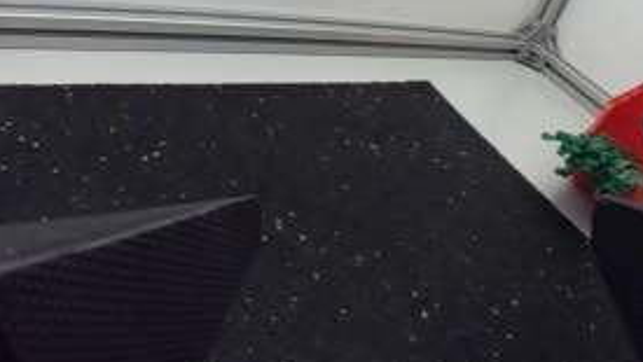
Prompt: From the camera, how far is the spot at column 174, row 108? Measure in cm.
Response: Roughly 48.8 cm from the viewpoint.

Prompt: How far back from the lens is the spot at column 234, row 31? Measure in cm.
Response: Roughly 60.7 cm from the viewpoint.

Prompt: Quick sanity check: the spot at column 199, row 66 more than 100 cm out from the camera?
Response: No

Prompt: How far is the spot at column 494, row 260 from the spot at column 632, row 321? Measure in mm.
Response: It comes to 392 mm.

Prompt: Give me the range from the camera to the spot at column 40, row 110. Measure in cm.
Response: It's about 41.9 cm away.

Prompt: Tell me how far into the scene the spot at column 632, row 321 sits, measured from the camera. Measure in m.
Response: Close to 0.087 m.

